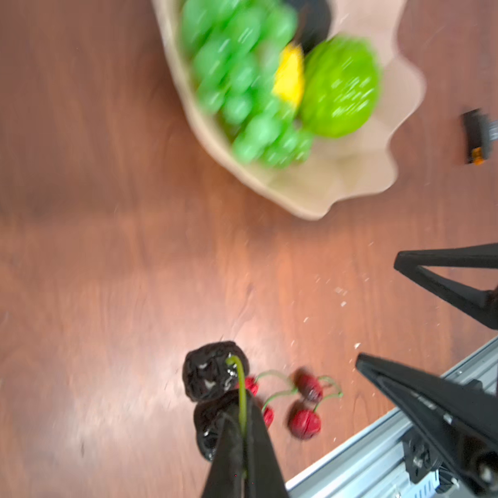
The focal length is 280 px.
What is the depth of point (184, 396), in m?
0.250
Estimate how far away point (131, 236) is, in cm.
22.4
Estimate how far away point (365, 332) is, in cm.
36.0
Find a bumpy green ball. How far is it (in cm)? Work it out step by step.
Pixel: (341, 71)
Endpoints: (305, 83), (379, 91)
Size in the image = sqrt((379 - 305)^2 + (91 - 83)^2) = 74 px
True size: about 6.3 cm
Distance from the camera = focal length * true size / size in the image = 280 * 6.3 / 74 = 23.8 cm
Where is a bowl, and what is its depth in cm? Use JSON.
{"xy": [349, 168], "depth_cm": 27.0}
